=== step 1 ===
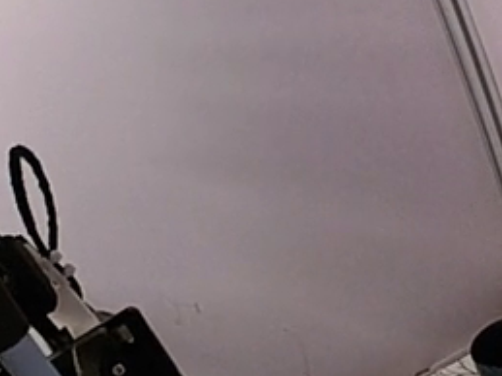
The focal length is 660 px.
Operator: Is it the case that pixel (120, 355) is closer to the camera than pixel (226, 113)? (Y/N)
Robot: Y.
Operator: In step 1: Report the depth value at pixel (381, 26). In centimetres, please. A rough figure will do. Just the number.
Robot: 77
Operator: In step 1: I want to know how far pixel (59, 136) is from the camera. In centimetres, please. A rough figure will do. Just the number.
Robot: 74
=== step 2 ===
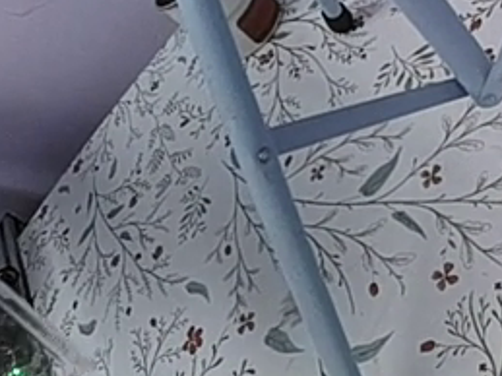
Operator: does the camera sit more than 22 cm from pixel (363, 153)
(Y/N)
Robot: Y.
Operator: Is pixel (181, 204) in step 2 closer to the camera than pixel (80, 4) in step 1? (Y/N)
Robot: Y.
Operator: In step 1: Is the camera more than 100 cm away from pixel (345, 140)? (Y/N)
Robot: N.
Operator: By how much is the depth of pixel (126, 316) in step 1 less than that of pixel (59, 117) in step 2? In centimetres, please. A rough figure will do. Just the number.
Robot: 38
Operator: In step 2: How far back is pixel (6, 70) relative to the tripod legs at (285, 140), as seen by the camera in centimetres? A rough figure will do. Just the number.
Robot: 46
